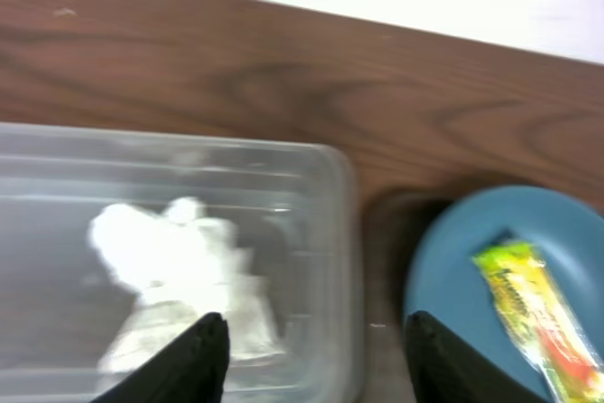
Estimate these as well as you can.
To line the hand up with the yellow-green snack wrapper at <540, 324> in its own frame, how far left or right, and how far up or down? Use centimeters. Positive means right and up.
(+16.8, -12.6)
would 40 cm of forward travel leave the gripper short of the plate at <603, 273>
No.
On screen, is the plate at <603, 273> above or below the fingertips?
Above.
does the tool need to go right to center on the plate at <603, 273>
Yes.
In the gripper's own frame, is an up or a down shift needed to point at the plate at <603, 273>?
down
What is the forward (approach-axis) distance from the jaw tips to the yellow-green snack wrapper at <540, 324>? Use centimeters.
12.9
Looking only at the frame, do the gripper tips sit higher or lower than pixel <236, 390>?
Higher.
